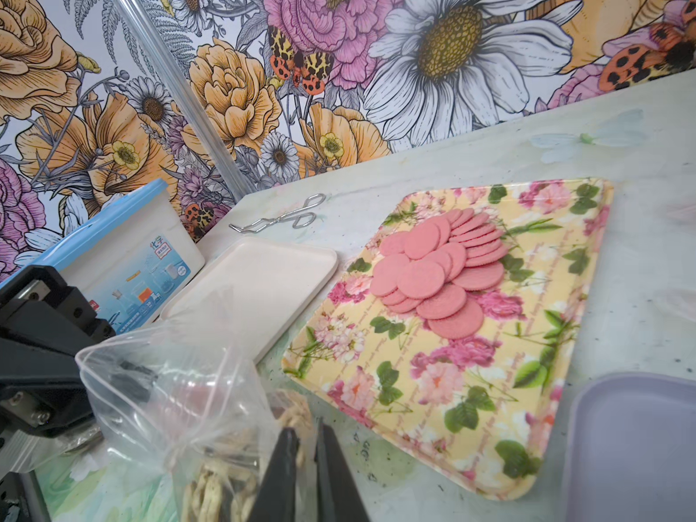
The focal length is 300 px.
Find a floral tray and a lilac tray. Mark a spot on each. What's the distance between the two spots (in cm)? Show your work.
Floral tray: at (462, 399), depth: about 21.1 cm
Lilac tray: at (650, 465), depth: about 14.8 cm
Gap in the image plane: about 6.2 cm
Depth gap = 21.1 - 14.8 = 6.3 cm
Total distance = sqrt(gap in the image plane^2 + depth gap^2) = sqrt(6.2^2 + 6.3^2) = 8.8 cm
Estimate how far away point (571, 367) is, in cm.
19.6
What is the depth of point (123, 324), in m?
0.512
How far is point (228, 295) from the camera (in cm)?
47.9
